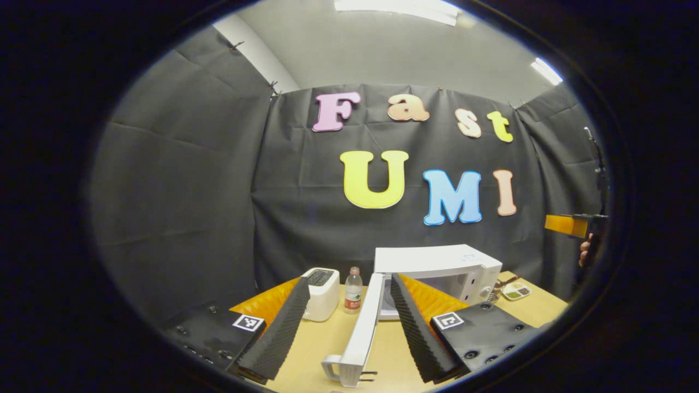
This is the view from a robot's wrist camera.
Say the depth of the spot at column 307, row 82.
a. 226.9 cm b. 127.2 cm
a
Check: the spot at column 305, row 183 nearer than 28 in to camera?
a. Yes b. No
b
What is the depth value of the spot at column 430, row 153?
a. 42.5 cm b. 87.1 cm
b
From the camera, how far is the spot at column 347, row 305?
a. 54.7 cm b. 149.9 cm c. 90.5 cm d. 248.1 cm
a
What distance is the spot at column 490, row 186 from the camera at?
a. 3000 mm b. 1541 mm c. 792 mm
c
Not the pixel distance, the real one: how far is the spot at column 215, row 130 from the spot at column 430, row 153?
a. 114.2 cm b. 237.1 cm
a
